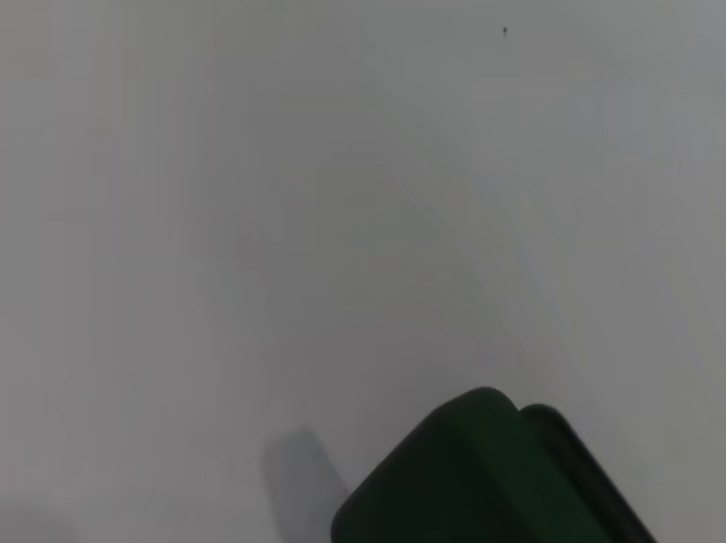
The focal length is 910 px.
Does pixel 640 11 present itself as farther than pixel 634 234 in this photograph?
Yes

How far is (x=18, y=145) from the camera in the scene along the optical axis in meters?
0.286

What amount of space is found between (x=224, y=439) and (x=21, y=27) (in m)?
0.162

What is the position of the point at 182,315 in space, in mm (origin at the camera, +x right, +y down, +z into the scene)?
(-53, 13, 268)

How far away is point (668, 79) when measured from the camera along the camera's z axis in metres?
0.378

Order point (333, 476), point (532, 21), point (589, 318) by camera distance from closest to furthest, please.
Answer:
point (333, 476) < point (589, 318) < point (532, 21)

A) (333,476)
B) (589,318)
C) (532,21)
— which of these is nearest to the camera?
(333,476)

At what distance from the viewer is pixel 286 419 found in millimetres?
259

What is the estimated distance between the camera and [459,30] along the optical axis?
0.360 m

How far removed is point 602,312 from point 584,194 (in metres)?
0.049

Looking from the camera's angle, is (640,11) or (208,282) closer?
(208,282)

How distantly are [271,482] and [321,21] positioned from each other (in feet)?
0.591

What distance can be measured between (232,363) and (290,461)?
0.034m

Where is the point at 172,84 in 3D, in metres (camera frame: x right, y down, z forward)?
(-0.066, -0.065, 0.313)

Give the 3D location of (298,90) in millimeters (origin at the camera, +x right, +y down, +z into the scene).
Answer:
(-23, -65, 323)

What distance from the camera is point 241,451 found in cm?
25.1

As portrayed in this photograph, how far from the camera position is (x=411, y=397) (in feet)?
0.890

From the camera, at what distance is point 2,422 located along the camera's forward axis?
241mm

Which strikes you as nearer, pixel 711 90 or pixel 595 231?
pixel 595 231

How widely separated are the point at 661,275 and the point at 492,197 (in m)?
0.064

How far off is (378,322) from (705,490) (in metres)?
0.110

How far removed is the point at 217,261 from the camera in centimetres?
27.9

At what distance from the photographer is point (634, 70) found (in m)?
0.375
